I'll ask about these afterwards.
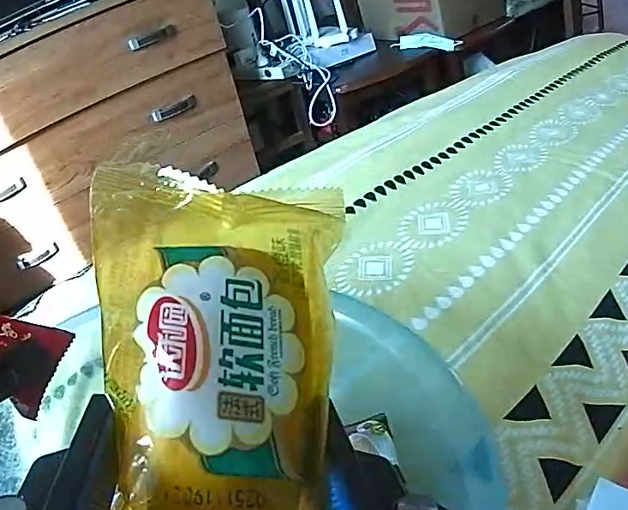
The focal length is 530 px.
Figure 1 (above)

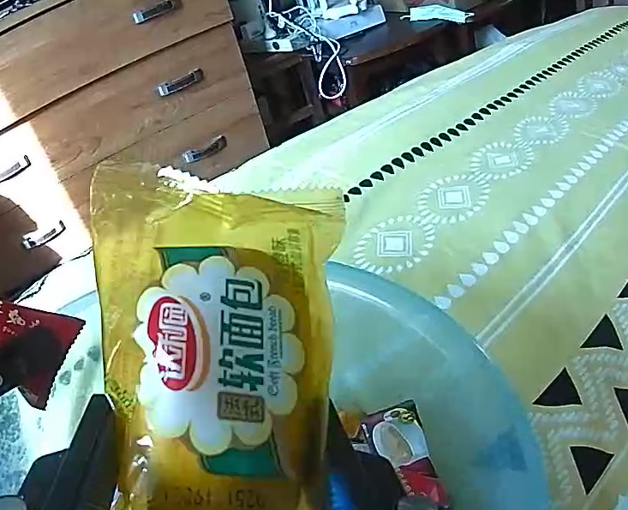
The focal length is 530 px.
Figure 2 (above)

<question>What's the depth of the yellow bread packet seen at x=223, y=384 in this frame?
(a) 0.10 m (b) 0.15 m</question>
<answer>(a) 0.10 m</answer>
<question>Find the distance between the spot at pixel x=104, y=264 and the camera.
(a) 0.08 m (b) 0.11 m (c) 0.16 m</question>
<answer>(b) 0.11 m</answer>
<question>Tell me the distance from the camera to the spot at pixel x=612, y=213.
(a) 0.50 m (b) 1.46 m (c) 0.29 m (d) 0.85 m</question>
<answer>(a) 0.50 m</answer>
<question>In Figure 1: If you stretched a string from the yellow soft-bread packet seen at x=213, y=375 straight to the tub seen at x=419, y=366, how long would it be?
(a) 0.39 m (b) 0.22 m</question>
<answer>(b) 0.22 m</answer>
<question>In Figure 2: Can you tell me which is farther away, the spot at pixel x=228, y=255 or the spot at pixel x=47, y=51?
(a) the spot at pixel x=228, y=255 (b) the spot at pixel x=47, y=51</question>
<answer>(b) the spot at pixel x=47, y=51</answer>
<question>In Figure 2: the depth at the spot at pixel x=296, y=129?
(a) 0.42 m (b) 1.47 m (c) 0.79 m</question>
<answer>(b) 1.47 m</answer>
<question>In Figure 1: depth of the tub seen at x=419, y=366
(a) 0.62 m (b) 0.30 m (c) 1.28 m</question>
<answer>(b) 0.30 m</answer>
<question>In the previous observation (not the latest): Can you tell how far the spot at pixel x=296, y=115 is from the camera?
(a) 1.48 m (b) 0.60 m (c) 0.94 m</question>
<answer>(a) 1.48 m</answer>
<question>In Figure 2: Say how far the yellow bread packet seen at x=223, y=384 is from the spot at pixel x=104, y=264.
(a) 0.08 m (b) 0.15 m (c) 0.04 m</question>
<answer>(c) 0.04 m</answer>
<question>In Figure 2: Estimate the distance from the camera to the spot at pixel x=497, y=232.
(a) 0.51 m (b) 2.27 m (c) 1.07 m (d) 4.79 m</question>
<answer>(a) 0.51 m</answer>
